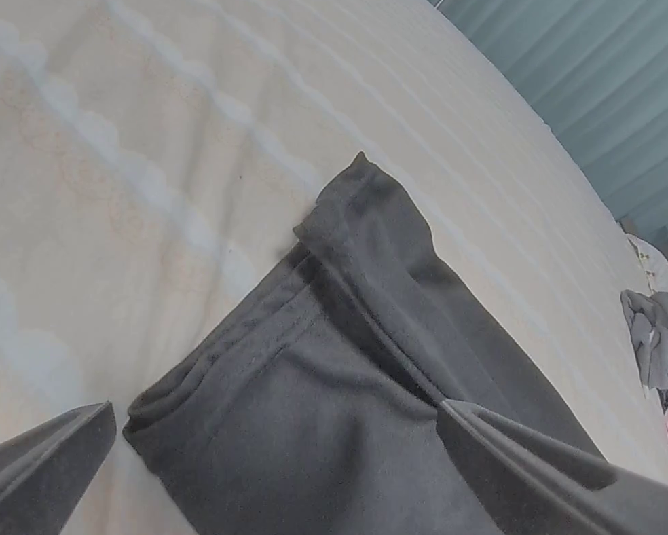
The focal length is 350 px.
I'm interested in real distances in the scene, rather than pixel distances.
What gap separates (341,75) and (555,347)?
30.6 centimetres

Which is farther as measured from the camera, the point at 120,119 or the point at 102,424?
the point at 120,119

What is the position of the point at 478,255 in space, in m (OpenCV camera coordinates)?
(0.114, -0.008, 0.273)

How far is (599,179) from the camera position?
56.86 inches

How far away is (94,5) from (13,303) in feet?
0.61

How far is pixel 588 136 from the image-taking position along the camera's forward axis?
4.424 ft

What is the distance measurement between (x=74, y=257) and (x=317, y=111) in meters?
0.18

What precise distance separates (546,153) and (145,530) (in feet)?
3.06

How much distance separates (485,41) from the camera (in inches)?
49.88

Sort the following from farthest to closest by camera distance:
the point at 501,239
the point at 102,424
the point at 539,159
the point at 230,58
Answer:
the point at 539,159 → the point at 501,239 → the point at 230,58 → the point at 102,424

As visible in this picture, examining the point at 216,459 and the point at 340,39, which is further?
the point at 340,39

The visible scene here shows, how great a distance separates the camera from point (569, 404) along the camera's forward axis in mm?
274

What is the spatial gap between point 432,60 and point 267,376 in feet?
1.81

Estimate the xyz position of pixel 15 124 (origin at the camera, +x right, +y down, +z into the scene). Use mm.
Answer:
(-124, -55, 97)

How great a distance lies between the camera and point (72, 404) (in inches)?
3.22

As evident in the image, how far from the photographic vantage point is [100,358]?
0.09 m

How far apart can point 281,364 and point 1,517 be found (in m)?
0.10

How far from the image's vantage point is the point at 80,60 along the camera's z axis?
0.13 metres

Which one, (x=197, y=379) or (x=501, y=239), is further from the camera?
(x=501, y=239)

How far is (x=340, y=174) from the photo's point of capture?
19.7 cm

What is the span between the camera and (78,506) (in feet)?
0.23

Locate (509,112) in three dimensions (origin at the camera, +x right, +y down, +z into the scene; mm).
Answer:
(391, -327, 696)

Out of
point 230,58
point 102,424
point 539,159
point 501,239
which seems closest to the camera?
point 102,424
